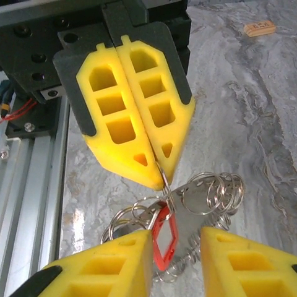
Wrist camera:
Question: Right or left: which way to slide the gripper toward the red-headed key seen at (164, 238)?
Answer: Left

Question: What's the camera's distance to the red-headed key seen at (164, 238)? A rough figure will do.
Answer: 25 cm

